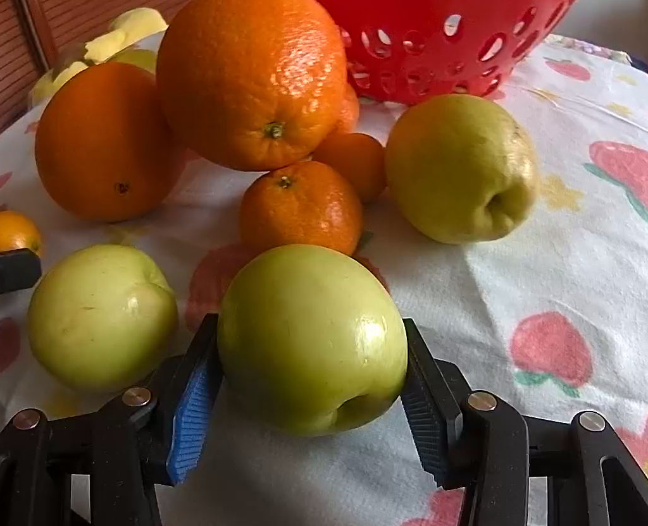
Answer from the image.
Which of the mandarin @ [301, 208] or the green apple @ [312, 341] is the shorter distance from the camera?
green apple
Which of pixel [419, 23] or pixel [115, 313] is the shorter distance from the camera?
pixel [115, 313]
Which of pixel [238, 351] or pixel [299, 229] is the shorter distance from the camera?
pixel [238, 351]
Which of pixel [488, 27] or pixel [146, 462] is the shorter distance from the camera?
pixel [146, 462]
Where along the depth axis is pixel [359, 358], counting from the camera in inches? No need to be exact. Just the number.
3
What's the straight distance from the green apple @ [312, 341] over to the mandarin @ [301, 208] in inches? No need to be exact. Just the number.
2
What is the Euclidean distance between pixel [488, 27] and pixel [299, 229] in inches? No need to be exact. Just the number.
5
